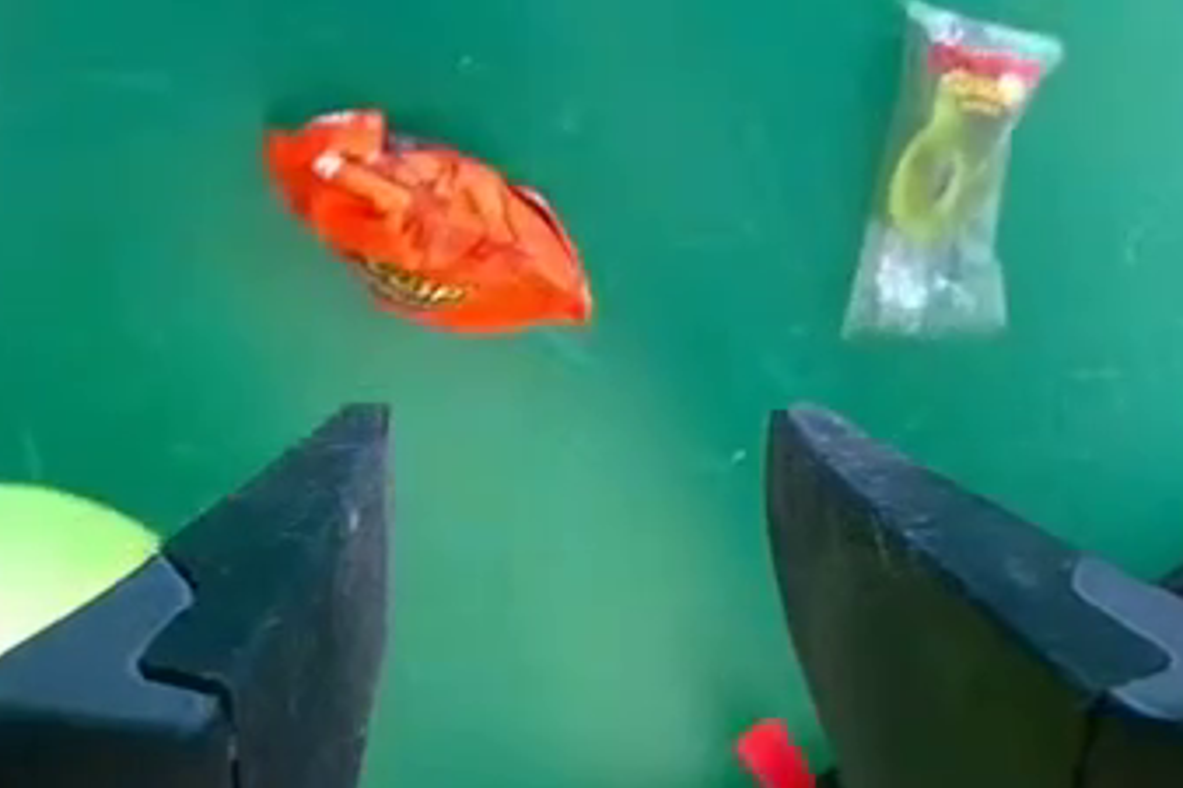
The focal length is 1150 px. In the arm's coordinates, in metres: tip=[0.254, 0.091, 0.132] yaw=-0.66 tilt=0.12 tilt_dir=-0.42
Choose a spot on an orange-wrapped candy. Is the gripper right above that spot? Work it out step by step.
Orange-wrapped candy: at (428, 225)
Going straight down, the gripper lands at: (480, 162)
Gap right in the image ≈ -0.011 m
Gap up in the image ≈ -0.011 m
Image right, in the arm's axes = (cos(yaw), sin(yaw)) = (cos(-0.66), sin(-0.66)) = (0.790, -0.613)
Image up, in the arm's axes = (-sin(yaw), cos(yaw)) = (0.613, 0.790)
Move = gap right × image right + gap up × image up = -0.011 × (0.790, -0.613) + (-0.011) × (0.613, 0.790) = (-0.015, -0.002) m
Target = tip + move = (0.254, 0.091) + (-0.015, -0.002) = (0.239, 0.089) m
Distance to move = √((-0.015)² + (-0.002)²) = 0.015 m
Lined up (within 0.02 m)? 0.015 < 0.02, so yes
